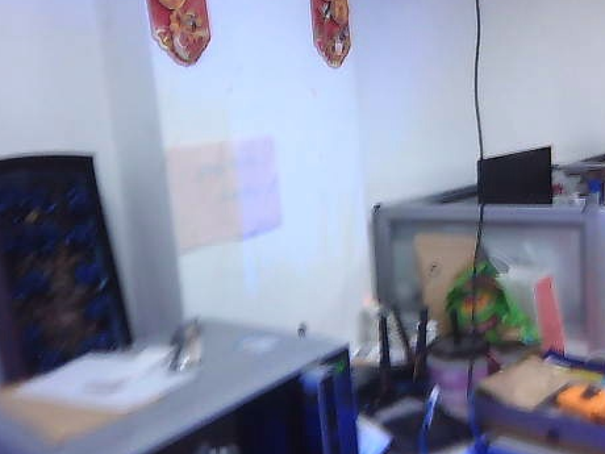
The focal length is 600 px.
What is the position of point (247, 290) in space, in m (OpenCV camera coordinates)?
(-0.118, 0.137, 1.288)

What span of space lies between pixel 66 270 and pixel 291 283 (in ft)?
1.654

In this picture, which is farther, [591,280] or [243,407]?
[591,280]

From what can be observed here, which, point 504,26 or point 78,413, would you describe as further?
point 504,26

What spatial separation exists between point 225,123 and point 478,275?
2.195ft

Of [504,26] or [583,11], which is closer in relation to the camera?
[504,26]

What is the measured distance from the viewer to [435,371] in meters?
1.286

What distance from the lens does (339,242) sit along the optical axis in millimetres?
1494

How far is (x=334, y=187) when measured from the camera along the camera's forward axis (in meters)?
1.473

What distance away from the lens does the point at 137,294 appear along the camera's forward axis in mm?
1299

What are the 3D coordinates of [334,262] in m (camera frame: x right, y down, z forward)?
(0.080, 0.088, 1.485)

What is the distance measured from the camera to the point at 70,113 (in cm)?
117.7

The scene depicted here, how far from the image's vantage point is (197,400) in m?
0.744

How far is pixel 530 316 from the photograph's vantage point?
4.419 feet

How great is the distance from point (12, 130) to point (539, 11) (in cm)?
208.1

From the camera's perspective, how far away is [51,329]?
105.7cm

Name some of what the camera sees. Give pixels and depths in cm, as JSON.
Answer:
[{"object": "dark speaker-like panel", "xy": [41, 261], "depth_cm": 106.8}]

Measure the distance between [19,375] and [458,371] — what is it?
0.850m
